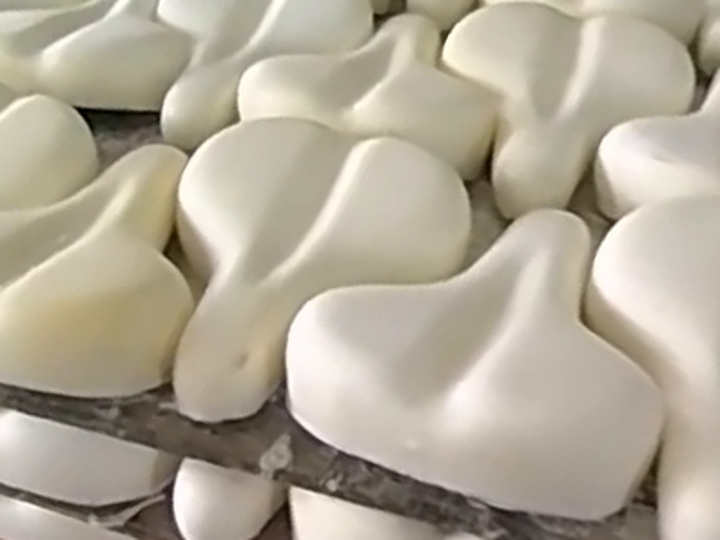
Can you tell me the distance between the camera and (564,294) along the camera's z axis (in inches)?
26.64

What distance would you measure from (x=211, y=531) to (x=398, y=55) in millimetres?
440

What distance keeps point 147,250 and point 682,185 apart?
1.128 ft

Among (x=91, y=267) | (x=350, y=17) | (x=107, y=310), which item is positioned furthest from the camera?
(x=350, y=17)

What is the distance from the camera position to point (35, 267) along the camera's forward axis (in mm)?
628

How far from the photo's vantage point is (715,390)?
599mm

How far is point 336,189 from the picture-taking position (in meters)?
0.730

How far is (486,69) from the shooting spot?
3.029 ft

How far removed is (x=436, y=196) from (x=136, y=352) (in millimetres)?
226

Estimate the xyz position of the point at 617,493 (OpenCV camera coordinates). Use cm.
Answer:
(12.1, 10.7, 56.4)

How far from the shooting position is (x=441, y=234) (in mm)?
704

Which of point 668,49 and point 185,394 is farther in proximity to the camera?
point 668,49

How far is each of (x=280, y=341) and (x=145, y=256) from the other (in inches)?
4.55

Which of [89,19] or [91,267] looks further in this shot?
[89,19]

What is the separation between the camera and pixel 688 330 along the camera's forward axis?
63.6cm

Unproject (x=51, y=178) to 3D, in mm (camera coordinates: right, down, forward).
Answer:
(-210, -62, 738)

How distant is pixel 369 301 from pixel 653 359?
0.532 ft

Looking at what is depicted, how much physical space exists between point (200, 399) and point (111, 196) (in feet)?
0.615

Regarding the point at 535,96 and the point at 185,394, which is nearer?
the point at 185,394

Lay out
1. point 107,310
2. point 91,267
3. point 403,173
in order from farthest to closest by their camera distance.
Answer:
1. point 403,173
2. point 91,267
3. point 107,310

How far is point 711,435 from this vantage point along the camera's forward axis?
561mm

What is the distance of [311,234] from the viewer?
2.303 ft

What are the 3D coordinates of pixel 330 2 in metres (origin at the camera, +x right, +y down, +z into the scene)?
(-0.027, -0.236, 0.981)
